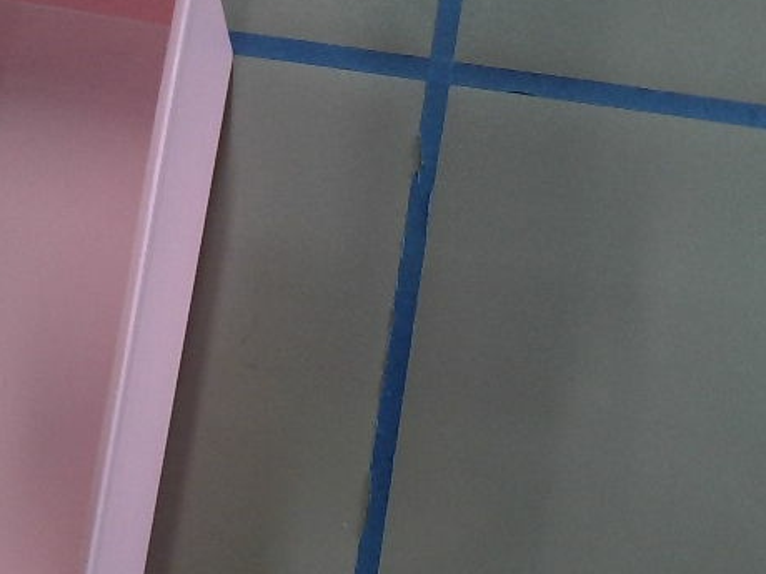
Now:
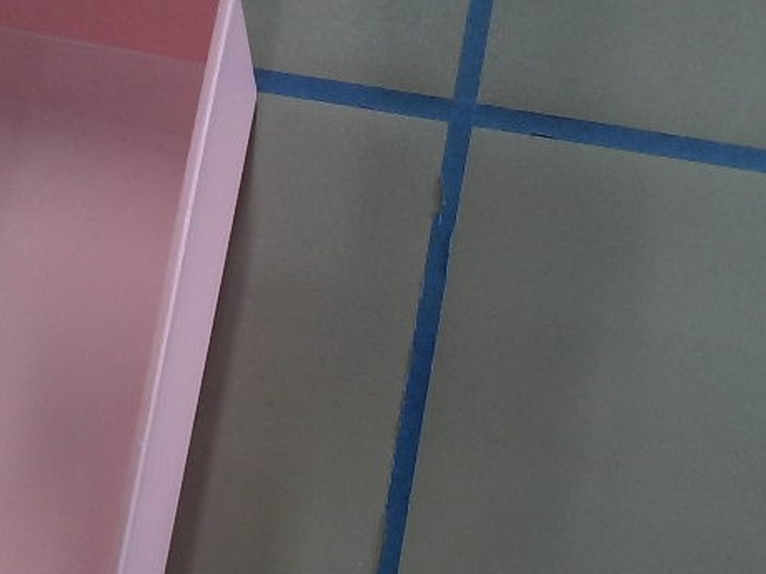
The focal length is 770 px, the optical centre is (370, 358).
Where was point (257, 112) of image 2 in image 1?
[233, 75]
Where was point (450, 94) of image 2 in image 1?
[427, 52]
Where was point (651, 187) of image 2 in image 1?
[630, 142]
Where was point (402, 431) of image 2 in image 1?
[384, 392]
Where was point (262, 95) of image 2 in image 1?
[238, 58]
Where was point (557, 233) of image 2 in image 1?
[536, 191]
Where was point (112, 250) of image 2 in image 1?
[90, 216]
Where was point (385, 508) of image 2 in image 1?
[369, 469]
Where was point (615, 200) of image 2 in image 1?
[594, 156]
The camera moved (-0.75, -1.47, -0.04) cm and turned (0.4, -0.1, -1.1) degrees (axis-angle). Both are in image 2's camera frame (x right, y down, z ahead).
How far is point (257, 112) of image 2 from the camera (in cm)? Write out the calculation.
Same point in image 1: (233, 75)
Lens distortion: small
Corrected for the turn = (233, 75) rotated by (-0.4, 0.1, 1.1) degrees = (240, 79)
Parallax in y = 79 - 112 = -33 px
Pixels from centre = 79 - 358 = -279 px
Depth = (focal length * move down - pixels from centre * move ahead) / parallax = (770 * (-1.47) - (-279) * (-0.04)) / (-33) = (-1131.9 - 11.16) / (-33) = -1143.06 / (-33) = 34.6 cm
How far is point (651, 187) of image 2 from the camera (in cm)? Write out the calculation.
Same point in image 1: (630, 142)
Lens distortion: small
Corrected for the turn = (630, 142) rotated by (-0.4, 0.1, 1.1) degrees = (635, 153)
Parallax in y = 153 - 187 = -34 px
Pixels from centre = 153 - 358 = -205 px
Depth = (focal length * move down - pixels from centre * move ahead) / parallax = (770 * (-1.47) - (-205) * (-0.04)) / (-34) = (-1131.9 - 8.2) / (-34) = -1140.1 / (-34) = 33.5 cm
